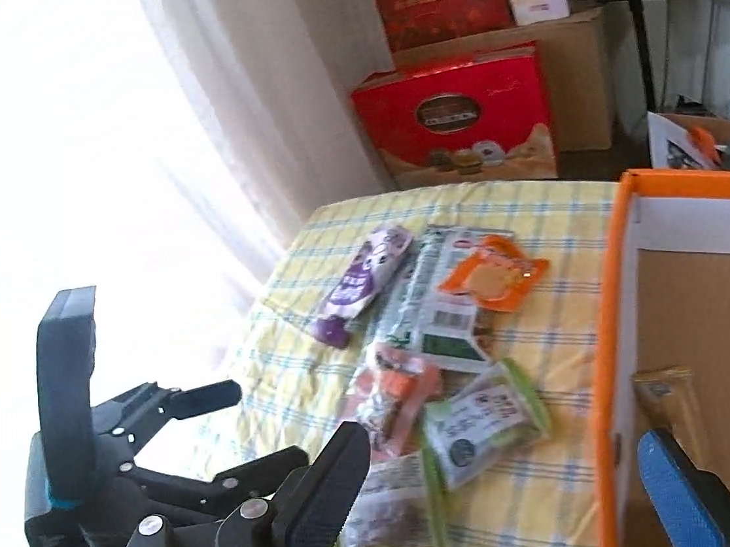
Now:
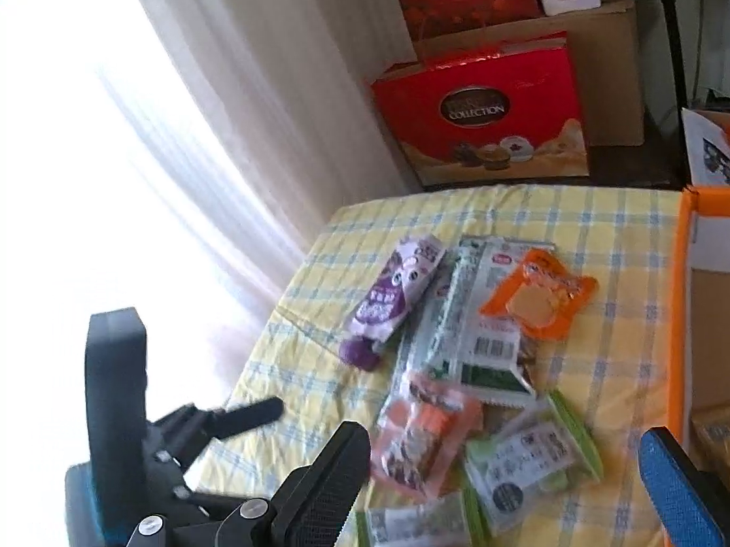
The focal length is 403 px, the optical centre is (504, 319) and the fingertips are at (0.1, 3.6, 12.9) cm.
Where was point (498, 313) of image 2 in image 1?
[457, 289]
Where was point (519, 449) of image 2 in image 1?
[473, 408]
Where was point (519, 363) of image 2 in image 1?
[474, 333]
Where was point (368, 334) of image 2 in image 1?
[340, 313]
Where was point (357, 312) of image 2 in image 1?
[331, 296]
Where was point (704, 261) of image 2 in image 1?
[649, 241]
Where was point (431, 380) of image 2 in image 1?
[395, 349]
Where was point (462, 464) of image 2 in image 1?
[421, 425]
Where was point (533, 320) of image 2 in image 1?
[487, 294]
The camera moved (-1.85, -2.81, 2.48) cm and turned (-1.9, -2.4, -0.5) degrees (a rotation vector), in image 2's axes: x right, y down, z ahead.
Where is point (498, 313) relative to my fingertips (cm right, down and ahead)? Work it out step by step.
Same point in image 1: (457, 289)
Lens distortion: small
Corrected for the turn = (457, 289) rotated by (1.9, 2.4, 0.5) degrees = (474, 275)
Parallax in y = 275 - 313 = -38 px
Pixels from centre = 275 - 319 = -44 px
Depth = (focal length * move down - pixels from centre * move ahead) / parallax = (403 * (-2.81) - (-44) * 2.48) / (-38) = (-1132.43 - (-109.12)) / (-38) = -1023.31 / (-38) = 26.9 cm
Right of the camera = (x - centre x) * depth / focal length = (498 - 504) * 26.9 / 403 = -0.4 cm
Down from the camera = (y - centre y) * depth / focal length = (313 - 319) * 26.9 / 403 = -0.4 cm
From the fingertips = (right, down, depth) - fingertips = (-0.4, -0.4, 26.9) - (0.1, 3.6, 12.9) = (-0.5, -4.0, 14.0) cm
Would the fingertips close on that exact spot? no
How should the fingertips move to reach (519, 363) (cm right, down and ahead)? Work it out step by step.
Same point in image 1: (474, 333)
Lens distortion: small
Corrected for the turn = (474, 333) rotated by (1.9, 2.4, 0.5) degrees = (491, 319)
Parallax in y = 319 - 363 = -44 px
Pixels from centre = 319 - 319 = 0 px
Depth = (focal length * move down - pixels from centre * move ahead) / parallax = (403 * (-2.81) - 0 * 2.48) / (-44) = (-1132.43 - 0) / (-44) = -1132.43 / (-44) = 25.7 cm
Right of the camera = (x - centre x) * depth / focal length = (519 - 504) * 25.7 / 403 = 1.0 cm
Down from the camera = (y - centre y) * depth / focal length = (363 - 319) * 25.7 / 403 = 2.8 cm
From the fingertips = (right, down, depth) - fingertips = (1.0, 2.8, 25.7) - (0.1, 3.6, 12.9) = (0.9, -0.8, 12.8) cm
Would the fingertips close on that exact spot? no
